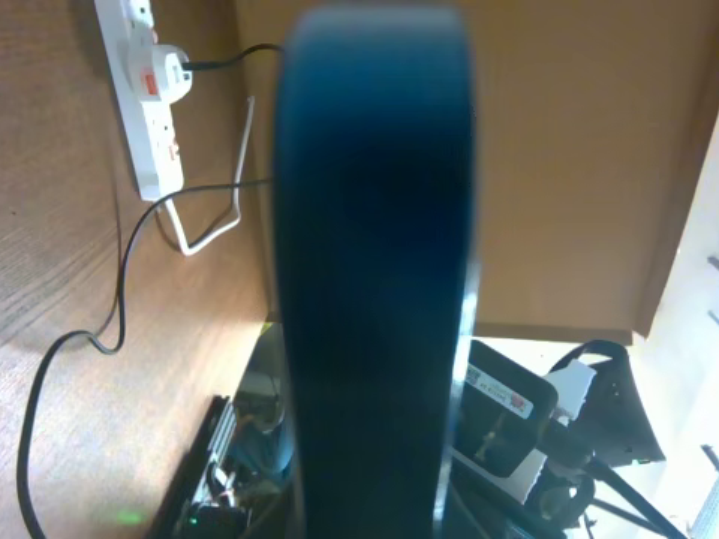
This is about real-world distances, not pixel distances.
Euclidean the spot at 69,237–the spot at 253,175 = 50.9 cm
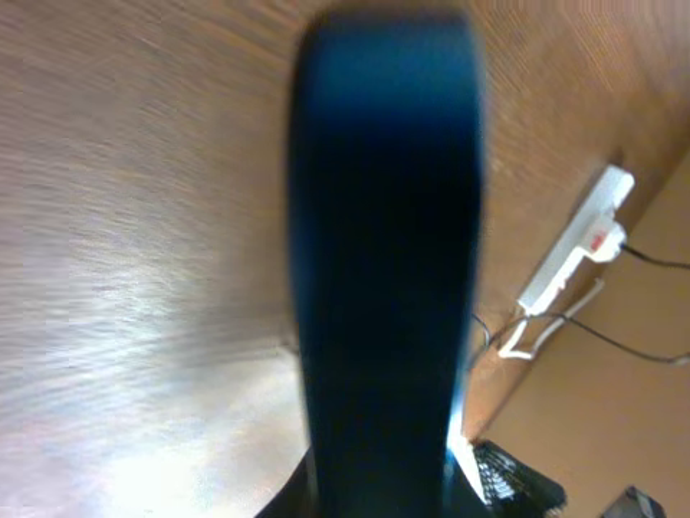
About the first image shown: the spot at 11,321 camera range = 34.7 cm
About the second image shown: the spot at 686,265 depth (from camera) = 77.5 cm
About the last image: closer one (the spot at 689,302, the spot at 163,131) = the spot at 163,131
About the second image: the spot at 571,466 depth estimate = 88.0 cm
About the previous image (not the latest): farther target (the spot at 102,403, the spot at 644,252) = the spot at 644,252
